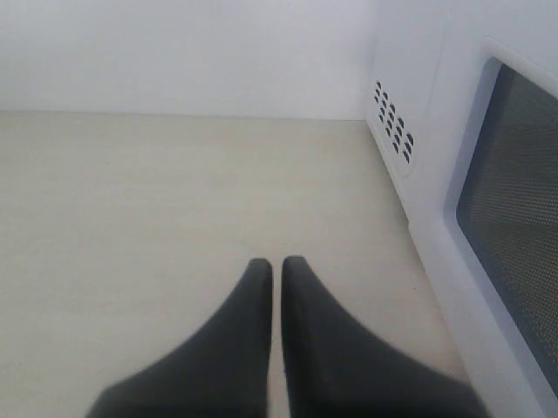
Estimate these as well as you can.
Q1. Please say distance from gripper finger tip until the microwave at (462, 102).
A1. about 24 cm

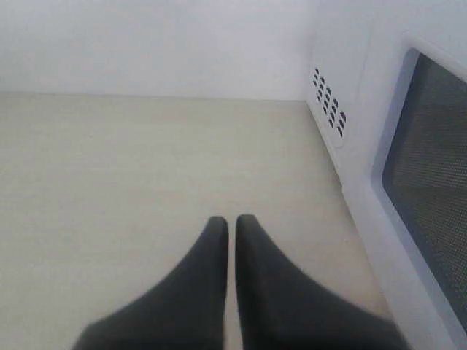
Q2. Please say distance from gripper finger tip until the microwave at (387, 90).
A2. about 24 cm

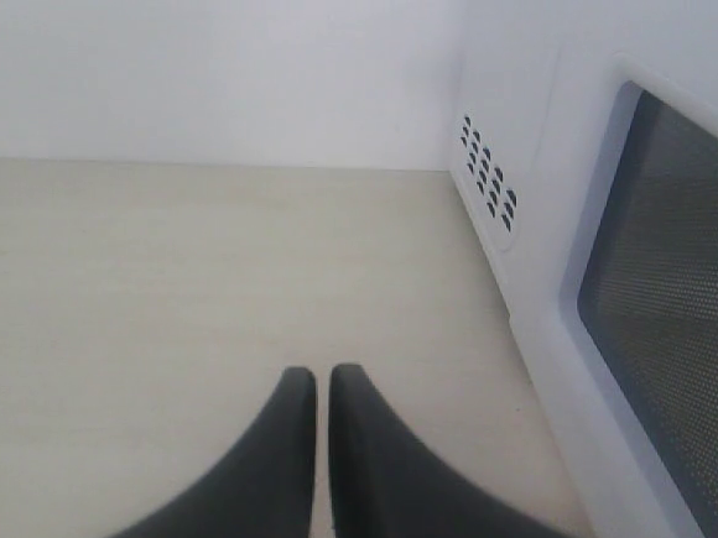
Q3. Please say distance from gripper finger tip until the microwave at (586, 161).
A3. about 24 cm

